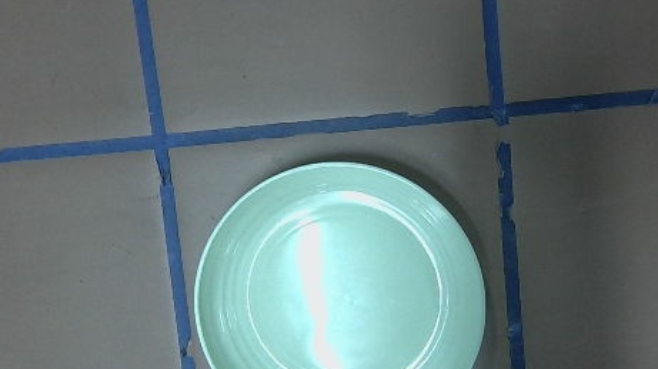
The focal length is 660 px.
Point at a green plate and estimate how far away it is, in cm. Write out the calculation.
Pixel: (341, 304)
Edges: (194, 304), (484, 304)
Size in the image = 484 - 194 = 290 px
Real size ≈ 20.9 cm
Distance from the camera = focal length · real size / size in the image = 660 · 20.9 / 290 = 47.6 cm
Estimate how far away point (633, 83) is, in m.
0.46
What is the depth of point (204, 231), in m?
0.48
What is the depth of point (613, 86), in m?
0.46
